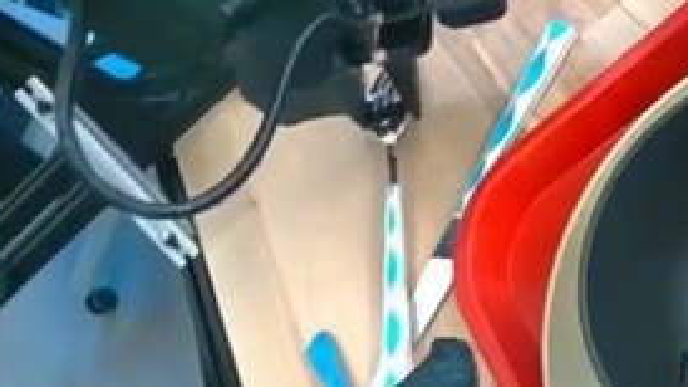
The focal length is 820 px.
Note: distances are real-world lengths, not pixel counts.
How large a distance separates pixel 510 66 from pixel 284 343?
8.17 inches

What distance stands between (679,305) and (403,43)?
18.9cm

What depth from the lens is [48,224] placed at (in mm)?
690

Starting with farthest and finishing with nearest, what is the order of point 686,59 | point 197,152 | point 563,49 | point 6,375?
point 6,375 → point 197,152 → point 563,49 → point 686,59

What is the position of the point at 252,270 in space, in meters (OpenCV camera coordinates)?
(-0.054, 0.049, 0.535)

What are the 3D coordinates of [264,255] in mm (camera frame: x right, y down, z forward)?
(-47, 39, 534)

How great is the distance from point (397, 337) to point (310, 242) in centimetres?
10.1

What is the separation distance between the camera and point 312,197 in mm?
526

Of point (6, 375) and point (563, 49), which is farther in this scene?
point (6, 375)

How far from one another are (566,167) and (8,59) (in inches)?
14.39

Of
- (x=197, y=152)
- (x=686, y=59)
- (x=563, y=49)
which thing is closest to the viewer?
(x=686, y=59)

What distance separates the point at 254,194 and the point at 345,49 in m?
0.219

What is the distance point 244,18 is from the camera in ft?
1.111

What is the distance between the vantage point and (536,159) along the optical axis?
1.314 feet

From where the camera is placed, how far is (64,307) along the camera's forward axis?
2.298m

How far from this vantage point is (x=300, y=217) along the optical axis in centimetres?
52.7

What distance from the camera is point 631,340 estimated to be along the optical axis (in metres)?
0.276

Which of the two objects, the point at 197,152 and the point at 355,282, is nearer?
the point at 355,282

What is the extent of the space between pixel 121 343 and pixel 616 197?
1.924 meters

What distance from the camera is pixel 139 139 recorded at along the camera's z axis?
2.089 feet

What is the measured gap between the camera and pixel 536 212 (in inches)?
15.97

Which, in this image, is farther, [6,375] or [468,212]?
[6,375]

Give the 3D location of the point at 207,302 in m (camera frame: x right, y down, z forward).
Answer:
(-0.085, 0.071, 0.552)
